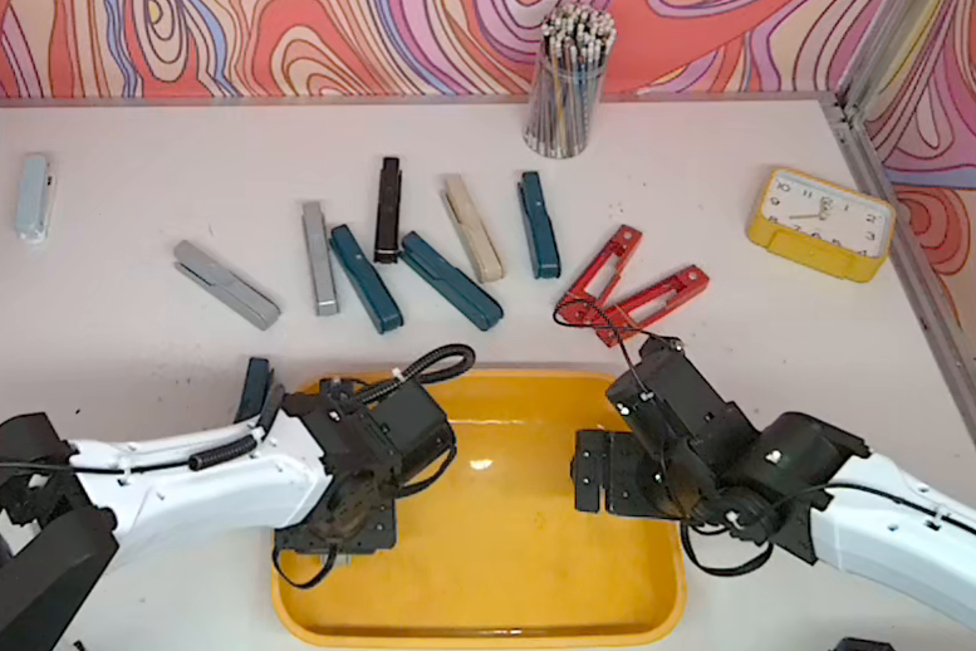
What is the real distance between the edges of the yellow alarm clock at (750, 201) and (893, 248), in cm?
16.6
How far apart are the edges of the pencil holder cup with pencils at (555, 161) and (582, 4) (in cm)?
20.4
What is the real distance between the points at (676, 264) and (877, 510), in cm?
53.9
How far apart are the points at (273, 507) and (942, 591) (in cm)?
38.3
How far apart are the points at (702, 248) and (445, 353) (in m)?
0.483
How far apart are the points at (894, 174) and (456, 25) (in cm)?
60.7
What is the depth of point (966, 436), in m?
0.942
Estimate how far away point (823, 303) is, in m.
1.051
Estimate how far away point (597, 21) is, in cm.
105.7
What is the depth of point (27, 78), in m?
1.240
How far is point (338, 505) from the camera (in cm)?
62.1
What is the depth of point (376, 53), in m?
1.223
